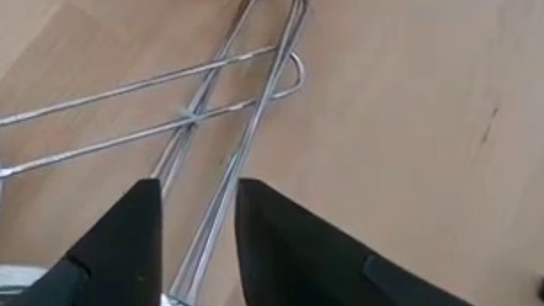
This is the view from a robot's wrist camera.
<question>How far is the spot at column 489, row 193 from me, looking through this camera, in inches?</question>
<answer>11.8 inches</answer>
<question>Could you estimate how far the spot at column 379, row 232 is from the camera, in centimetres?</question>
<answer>27.8 centimetres</answer>
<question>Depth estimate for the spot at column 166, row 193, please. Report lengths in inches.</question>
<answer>10.0 inches</answer>
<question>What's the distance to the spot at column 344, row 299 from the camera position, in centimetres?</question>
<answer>6.8 centimetres</answer>
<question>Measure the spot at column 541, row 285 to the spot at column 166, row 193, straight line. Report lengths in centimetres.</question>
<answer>17.4 centimetres</answer>
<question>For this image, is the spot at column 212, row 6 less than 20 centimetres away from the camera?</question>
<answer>No</answer>
